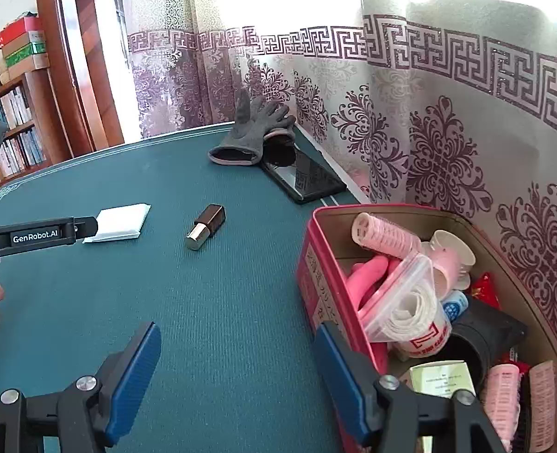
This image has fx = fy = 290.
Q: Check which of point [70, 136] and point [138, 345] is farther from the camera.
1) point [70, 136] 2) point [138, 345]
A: 1) point [70, 136]
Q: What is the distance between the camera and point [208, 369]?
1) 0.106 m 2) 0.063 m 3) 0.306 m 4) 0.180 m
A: 4) 0.180 m
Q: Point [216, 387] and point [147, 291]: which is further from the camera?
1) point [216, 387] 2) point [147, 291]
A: 2) point [147, 291]
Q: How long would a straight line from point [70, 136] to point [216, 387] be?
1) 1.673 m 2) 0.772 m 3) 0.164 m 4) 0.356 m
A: 1) 1.673 m
